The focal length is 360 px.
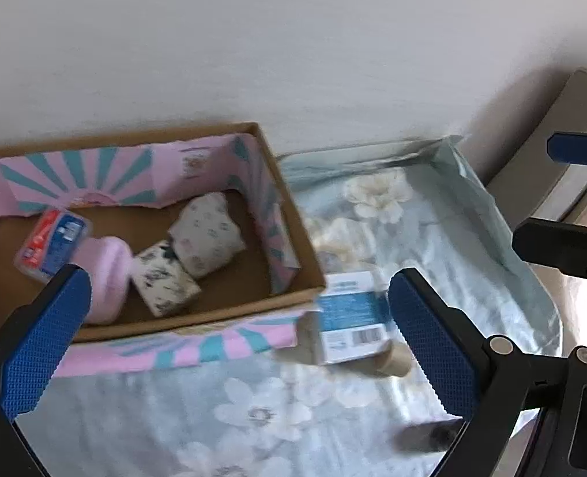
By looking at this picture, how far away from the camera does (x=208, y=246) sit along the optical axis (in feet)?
1.157

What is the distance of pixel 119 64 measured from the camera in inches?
9.14

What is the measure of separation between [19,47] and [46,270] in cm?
21.3

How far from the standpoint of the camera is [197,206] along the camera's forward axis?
352 mm

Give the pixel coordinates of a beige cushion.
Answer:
[569,104]

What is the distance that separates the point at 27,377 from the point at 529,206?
0.714 m

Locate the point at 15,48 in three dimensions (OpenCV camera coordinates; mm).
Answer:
(-210, -143, 179)

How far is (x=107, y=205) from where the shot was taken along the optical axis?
0.342m

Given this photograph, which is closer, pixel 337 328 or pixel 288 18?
pixel 288 18

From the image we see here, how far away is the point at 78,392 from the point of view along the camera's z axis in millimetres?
277

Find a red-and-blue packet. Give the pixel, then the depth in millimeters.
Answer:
(52, 241), 297 millimeters

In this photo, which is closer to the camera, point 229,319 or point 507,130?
point 229,319

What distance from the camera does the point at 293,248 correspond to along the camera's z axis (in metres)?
0.308

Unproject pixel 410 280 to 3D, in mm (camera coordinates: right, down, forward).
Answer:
(37, 14, 106)

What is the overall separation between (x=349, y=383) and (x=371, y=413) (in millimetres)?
40

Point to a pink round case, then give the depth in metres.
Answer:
(108, 277), 0.296 metres

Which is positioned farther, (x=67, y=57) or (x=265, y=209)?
(x=265, y=209)

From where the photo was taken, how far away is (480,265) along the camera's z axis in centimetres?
43.2

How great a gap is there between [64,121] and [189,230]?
165mm

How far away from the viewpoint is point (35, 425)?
24.5cm

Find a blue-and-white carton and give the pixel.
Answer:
(350, 323)
